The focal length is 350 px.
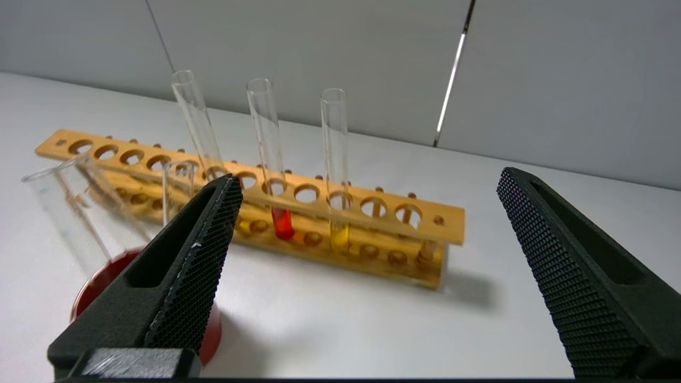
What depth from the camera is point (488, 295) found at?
0.332 m

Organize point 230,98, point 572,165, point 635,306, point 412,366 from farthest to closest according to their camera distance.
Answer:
point 230,98, point 572,165, point 412,366, point 635,306

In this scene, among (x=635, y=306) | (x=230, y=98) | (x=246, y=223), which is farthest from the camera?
(x=230, y=98)

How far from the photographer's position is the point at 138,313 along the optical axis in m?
0.072

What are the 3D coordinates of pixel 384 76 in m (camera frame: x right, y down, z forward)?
(0.051, -0.146, 0.423)

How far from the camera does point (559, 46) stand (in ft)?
1.138

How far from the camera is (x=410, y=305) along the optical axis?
324 mm

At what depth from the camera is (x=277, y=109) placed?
51.0cm

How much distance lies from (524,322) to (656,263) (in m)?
0.173

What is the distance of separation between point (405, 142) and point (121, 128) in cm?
41.1

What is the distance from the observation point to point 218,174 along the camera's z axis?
12.30 inches

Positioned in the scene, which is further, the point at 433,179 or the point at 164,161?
the point at 433,179

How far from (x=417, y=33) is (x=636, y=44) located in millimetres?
208

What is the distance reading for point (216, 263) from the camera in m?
0.099

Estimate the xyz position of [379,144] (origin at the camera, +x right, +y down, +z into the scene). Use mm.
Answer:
(50, -71, 482)

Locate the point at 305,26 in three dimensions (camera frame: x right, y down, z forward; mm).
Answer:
(-45, -199, 407)

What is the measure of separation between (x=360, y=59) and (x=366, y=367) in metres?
0.334

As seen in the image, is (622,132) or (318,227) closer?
(318,227)

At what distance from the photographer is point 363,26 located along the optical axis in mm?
387

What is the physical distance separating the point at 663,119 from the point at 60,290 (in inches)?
25.32

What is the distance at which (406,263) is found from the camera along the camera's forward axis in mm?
339

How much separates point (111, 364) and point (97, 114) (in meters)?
0.589

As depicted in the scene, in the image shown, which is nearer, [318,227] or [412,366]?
[412,366]
